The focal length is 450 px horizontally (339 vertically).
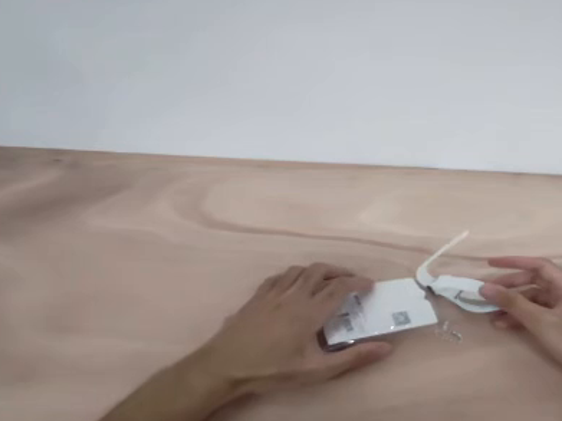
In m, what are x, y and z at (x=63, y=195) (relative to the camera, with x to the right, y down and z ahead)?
(-0.228, -0.022, 0.582)

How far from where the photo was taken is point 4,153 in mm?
675

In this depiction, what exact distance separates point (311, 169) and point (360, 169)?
63 millimetres

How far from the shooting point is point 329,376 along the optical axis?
32.5 centimetres

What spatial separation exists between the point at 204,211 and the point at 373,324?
10.29 inches

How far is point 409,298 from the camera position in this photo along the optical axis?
0.374 metres

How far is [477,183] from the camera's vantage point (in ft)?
1.803

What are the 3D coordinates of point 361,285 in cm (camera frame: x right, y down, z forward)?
(7.1, 8.6, 39.3)

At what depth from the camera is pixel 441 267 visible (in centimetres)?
42.0

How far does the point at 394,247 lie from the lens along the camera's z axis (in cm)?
45.8

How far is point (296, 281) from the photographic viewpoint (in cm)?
36.6

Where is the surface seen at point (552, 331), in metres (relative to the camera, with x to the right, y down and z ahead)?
(0.189, 0.114, 0.283)

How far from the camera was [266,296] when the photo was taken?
0.366 meters

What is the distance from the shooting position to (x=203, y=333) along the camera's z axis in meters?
0.399
